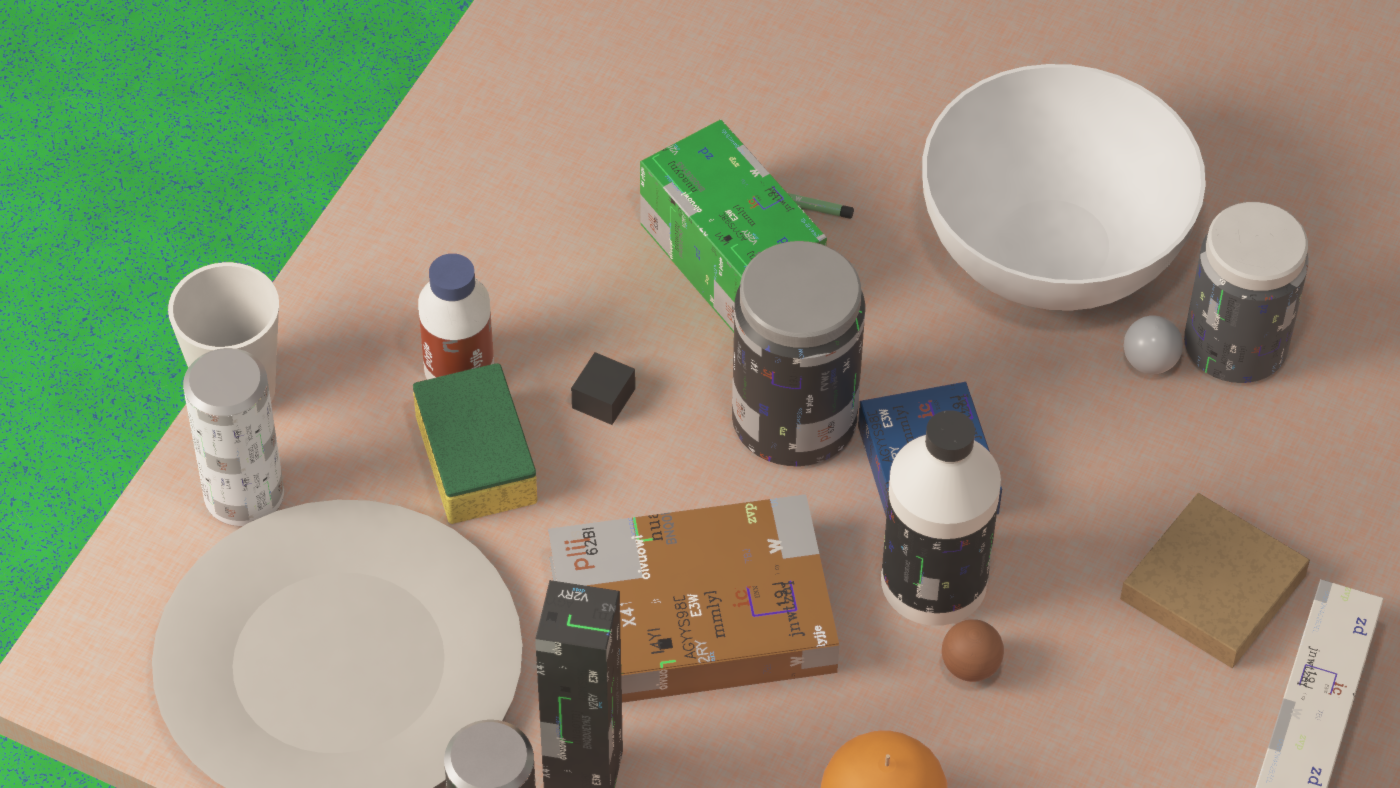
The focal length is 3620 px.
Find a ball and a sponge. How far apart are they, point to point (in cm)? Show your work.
Ball: at (1153, 344), depth ≈ 243.5 cm
Sponge: at (475, 443), depth ≈ 238.1 cm
Gap in the image plane ≈ 45.7 cm
Depth gap = 243.5 - 238.1 = 5.4 cm
Straight-line distance = sqrt(gap in the image plane^2 + depth gap^2) = sqrt(45.7^2 + 5.4^2) = 46.0 cm
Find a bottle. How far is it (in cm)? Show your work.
Position in the image: (454, 318)
Edge pixels: (419, 317), (490, 311)
Span in the image = sqrt((490 - 419)^2 + (317 - 311)^2) = 71 px
Real span ≈ 4.7 cm
Distance = focal length * real span / span in the image = 3620 * 4.7 / 71 = 239.6 cm
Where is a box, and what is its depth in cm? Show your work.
Position in the image: (580, 686)
Edge pixels: (538, 684), (621, 683)
Span in the image = sqrt((621 - 538)^2 + (684 - 683)^2) = 83 px
Real span ≈ 5.1 cm
Distance = focal length * real span / span in the image = 3620 * 5.1 / 83 = 222.4 cm
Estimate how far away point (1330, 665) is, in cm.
228.3
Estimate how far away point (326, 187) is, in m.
3.49
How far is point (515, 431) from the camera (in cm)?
238.7
